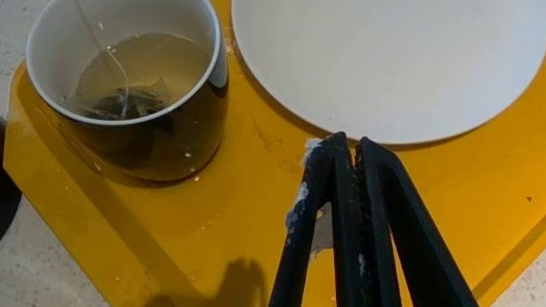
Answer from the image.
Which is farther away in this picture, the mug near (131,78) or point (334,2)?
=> point (334,2)
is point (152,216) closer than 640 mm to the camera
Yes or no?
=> yes
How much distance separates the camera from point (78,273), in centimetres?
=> 33.4 cm
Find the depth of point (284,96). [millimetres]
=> 371 mm
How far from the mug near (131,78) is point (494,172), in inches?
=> 8.6 in
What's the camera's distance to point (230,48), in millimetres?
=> 396 mm
